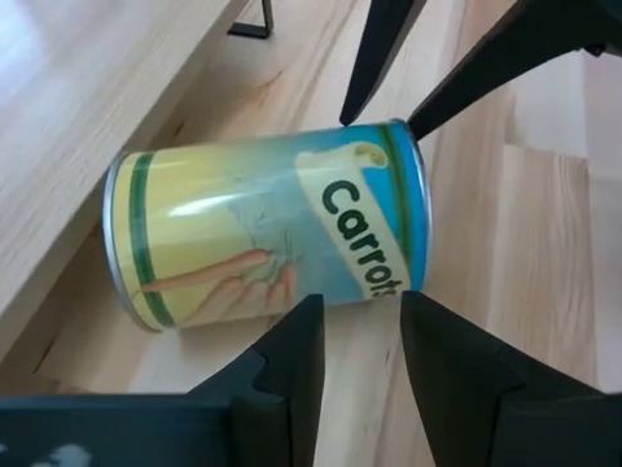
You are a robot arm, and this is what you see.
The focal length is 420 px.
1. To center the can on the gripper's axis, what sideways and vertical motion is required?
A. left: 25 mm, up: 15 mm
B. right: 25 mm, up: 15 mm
A.
